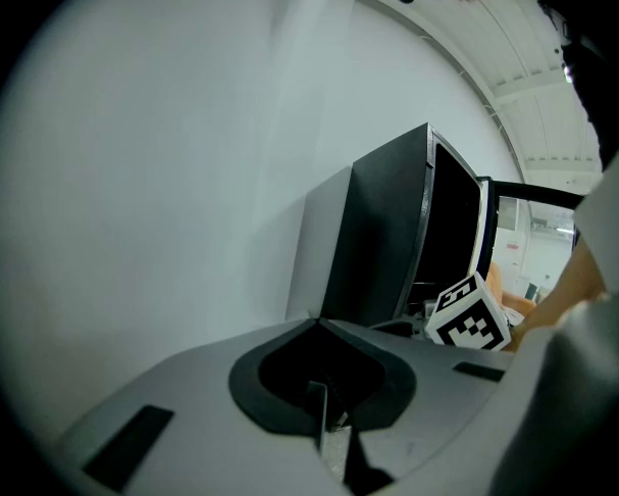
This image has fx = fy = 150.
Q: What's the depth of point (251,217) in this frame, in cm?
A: Close to 45.9 centimeters.
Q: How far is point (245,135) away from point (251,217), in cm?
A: Somewhere around 26.7 centimeters.
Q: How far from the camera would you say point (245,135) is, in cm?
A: 40.0 centimeters, roughly.
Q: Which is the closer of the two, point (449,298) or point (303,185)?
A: Point (449,298) is the nearer one.
